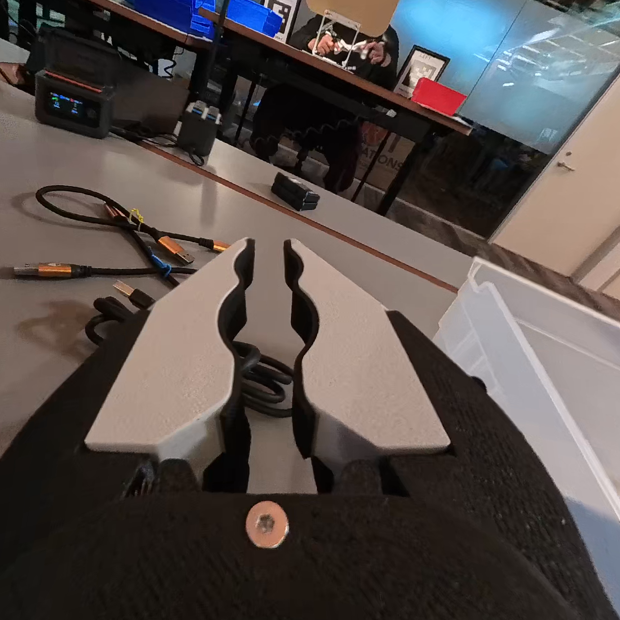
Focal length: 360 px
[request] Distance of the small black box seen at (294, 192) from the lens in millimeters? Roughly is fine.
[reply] 466
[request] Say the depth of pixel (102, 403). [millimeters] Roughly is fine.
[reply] 70
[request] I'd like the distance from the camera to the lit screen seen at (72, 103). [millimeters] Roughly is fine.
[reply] 345
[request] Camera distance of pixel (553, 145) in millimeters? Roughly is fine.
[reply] 3442
